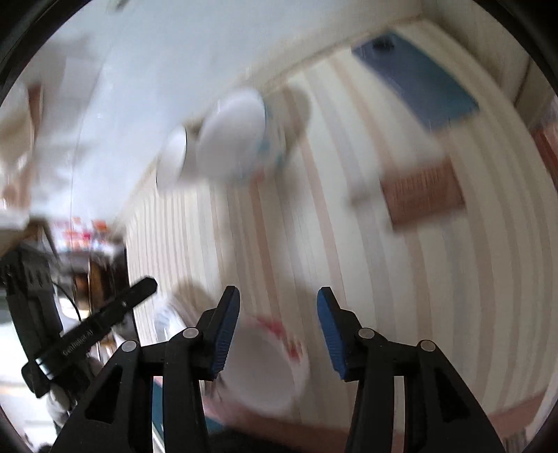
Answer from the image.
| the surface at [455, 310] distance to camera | 13.0 cm. |
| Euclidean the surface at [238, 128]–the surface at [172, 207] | 26.0 cm. |
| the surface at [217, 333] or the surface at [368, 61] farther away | The surface at [368, 61]. |
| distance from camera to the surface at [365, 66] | 17.6 cm. |
